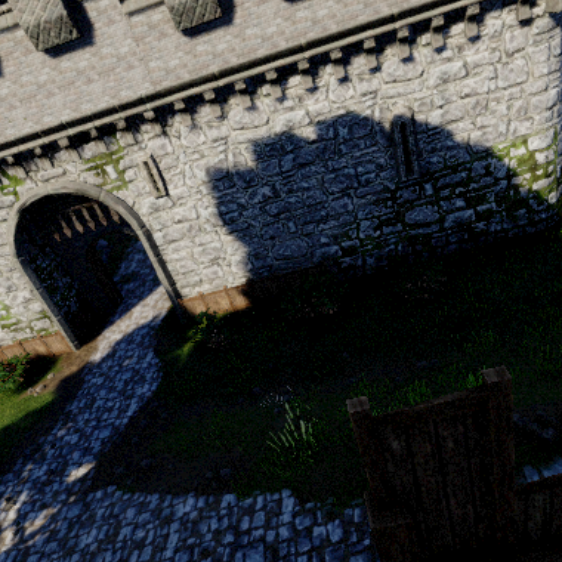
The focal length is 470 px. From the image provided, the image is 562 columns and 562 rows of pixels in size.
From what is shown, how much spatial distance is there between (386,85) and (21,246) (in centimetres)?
1405

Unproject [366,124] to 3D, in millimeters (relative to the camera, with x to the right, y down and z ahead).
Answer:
(2775, -5063, 15789)

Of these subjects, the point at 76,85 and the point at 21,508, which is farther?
the point at 76,85

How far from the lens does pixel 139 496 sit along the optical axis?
1193 centimetres

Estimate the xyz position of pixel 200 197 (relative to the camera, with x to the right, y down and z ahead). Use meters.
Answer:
(-2.85, -2.90, 16.85)

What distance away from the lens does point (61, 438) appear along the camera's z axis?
15.3 metres

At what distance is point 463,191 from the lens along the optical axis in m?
17.0

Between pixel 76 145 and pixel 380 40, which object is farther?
pixel 76 145

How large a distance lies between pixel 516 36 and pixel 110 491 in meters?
17.7

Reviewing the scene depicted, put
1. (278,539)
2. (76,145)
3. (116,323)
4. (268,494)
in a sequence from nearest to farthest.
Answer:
(278,539), (268,494), (76,145), (116,323)

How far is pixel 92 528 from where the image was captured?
11.6 meters

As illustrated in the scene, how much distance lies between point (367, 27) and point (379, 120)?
2785 mm

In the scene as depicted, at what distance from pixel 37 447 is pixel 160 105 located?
1165cm

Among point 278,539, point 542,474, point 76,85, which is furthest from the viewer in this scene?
point 76,85

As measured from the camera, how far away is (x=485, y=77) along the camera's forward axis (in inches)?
597

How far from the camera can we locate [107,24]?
45.1ft

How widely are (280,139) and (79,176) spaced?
23.0ft

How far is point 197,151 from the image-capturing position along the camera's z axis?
52.8 ft

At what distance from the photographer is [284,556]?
869 cm

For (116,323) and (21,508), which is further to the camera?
(116,323)

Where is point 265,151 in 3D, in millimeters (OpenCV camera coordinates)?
(-532, -4305, 16143)

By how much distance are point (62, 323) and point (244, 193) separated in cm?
937

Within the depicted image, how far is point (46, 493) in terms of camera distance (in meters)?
13.4
